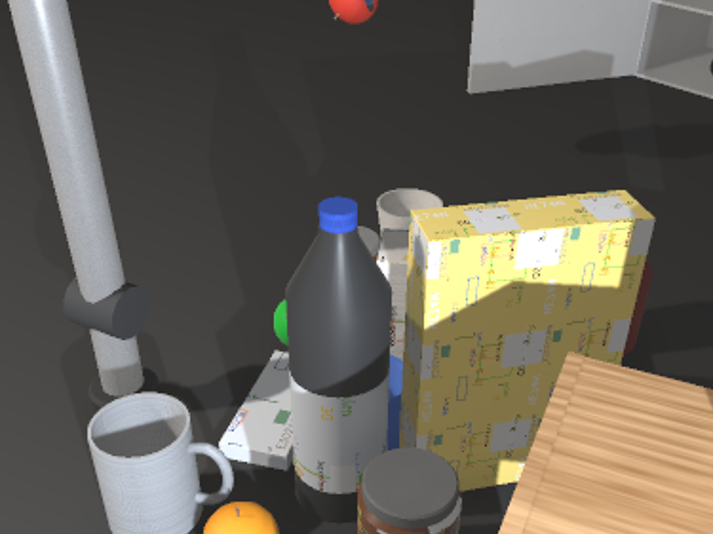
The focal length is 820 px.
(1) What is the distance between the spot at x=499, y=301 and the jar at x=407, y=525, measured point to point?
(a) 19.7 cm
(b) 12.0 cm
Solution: (a) 19.7 cm
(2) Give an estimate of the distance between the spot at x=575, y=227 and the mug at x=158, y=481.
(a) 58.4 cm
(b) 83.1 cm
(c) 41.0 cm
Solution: (c) 41.0 cm
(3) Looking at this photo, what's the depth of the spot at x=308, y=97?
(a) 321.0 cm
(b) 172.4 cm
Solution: (b) 172.4 cm
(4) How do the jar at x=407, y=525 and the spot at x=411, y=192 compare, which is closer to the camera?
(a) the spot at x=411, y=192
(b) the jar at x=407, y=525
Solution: (b) the jar at x=407, y=525
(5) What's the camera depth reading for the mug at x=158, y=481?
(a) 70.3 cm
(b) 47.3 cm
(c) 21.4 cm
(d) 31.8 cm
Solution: (a) 70.3 cm
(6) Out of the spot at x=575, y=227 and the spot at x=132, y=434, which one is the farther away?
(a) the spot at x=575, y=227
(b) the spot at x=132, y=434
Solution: (b) the spot at x=132, y=434
